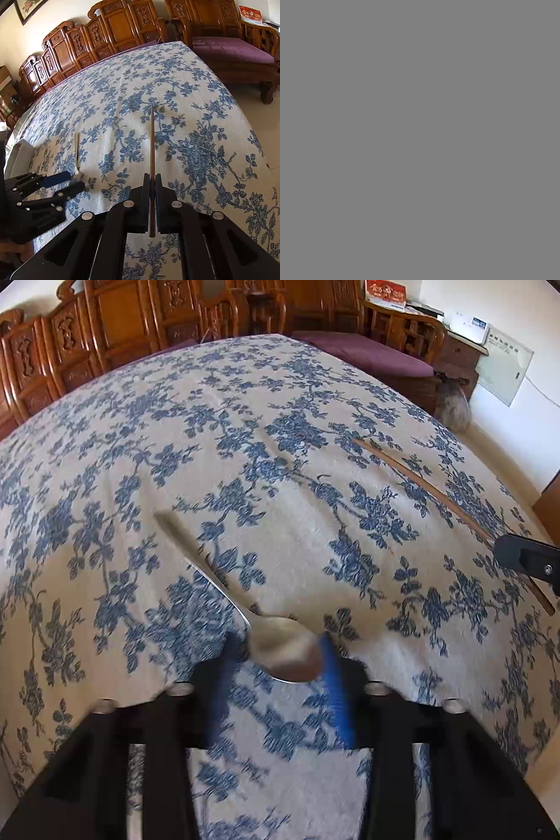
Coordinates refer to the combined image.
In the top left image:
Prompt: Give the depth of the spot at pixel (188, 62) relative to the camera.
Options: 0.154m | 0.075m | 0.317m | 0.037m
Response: 0.317m

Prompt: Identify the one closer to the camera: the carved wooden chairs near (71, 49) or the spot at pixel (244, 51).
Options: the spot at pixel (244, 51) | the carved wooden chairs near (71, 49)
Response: the spot at pixel (244, 51)

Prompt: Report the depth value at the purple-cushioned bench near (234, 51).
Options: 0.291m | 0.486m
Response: 0.486m

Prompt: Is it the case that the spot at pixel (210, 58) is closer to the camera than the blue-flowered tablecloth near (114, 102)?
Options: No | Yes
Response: No

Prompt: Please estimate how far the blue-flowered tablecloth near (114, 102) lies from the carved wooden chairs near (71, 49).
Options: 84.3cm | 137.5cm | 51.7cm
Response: 137.5cm

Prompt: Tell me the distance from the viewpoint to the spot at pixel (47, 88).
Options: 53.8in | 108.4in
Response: 53.8in

